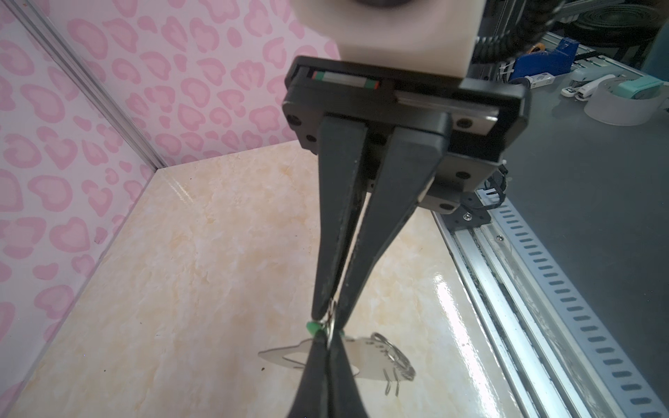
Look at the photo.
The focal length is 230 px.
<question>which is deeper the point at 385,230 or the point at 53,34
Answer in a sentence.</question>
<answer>The point at 53,34 sits farther back.</answer>
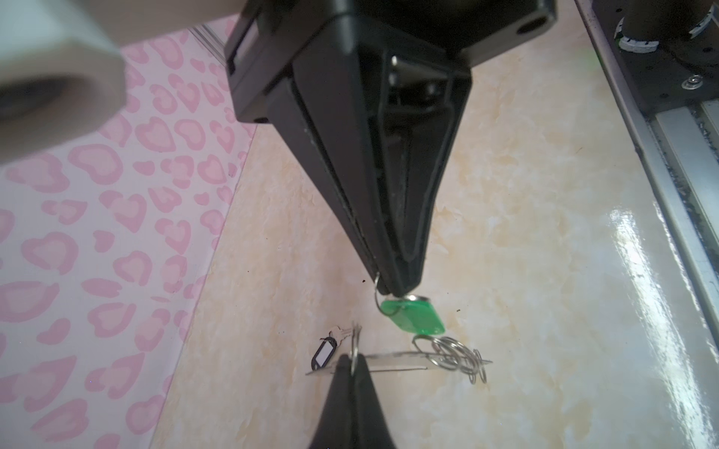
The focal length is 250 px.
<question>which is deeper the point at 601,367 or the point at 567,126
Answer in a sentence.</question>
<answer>The point at 567,126 sits farther back.</answer>
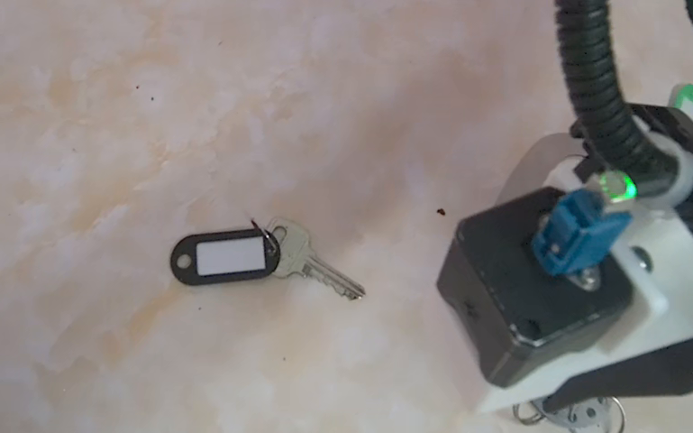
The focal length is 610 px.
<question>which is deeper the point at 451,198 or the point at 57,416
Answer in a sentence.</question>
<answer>The point at 451,198 sits farther back.</answer>
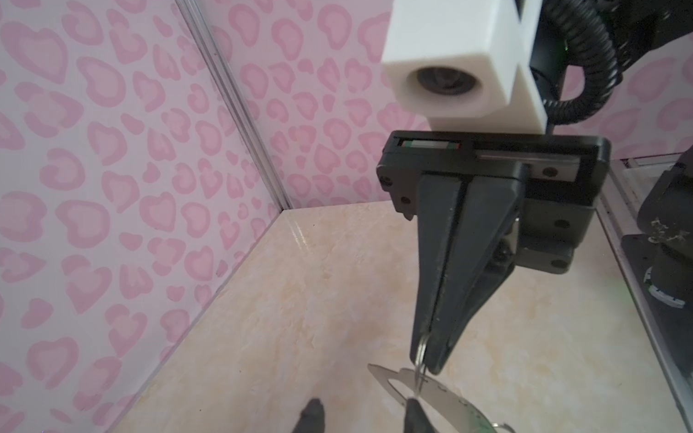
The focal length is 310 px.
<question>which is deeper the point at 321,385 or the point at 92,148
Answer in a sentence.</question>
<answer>The point at 92,148 sits farther back.</answer>
